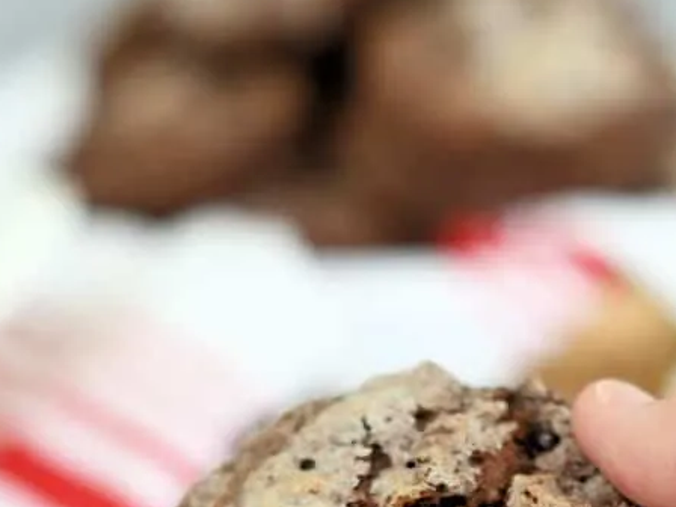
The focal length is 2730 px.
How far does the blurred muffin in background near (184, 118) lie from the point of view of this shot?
0.703 m.
